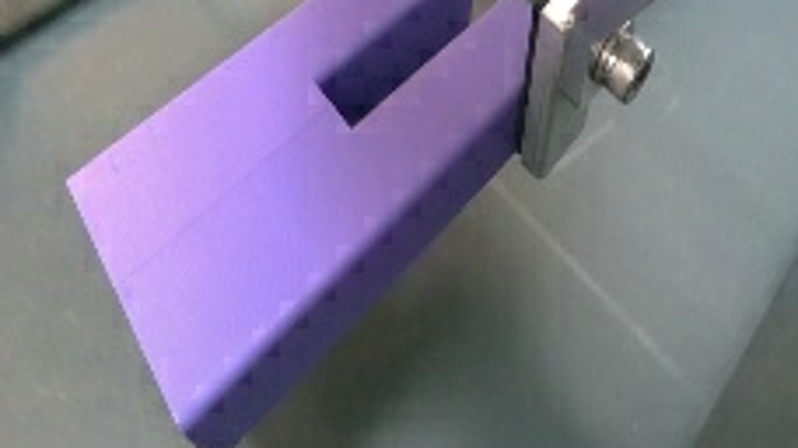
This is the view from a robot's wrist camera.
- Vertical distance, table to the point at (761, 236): 0.0 centimeters
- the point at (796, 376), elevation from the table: 1.9 centimeters
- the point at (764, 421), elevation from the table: 1.7 centimeters
